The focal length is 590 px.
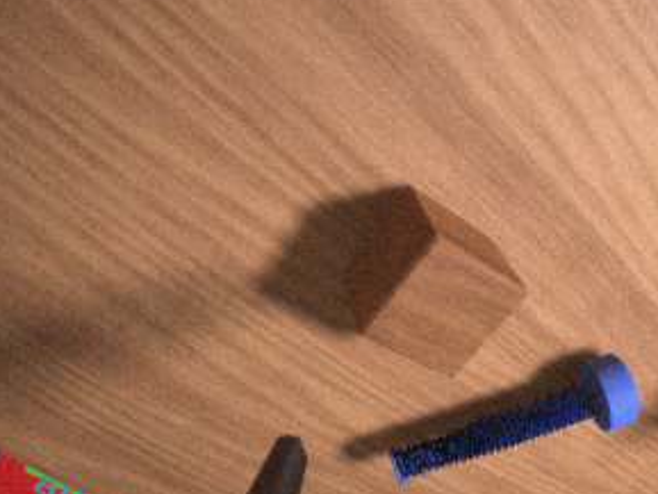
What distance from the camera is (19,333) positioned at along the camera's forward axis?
23.6 cm

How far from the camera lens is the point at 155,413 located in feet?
0.863

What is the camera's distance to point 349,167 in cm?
21.8

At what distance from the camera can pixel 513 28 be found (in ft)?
0.645

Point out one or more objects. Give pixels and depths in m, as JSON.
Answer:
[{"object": "bolt", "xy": [549, 413], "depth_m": 0.259}, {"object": "block", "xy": [429, 285], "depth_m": 0.193}]

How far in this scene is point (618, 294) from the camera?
0.260 m

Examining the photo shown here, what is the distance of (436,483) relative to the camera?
0.310 meters

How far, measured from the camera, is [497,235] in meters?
0.238
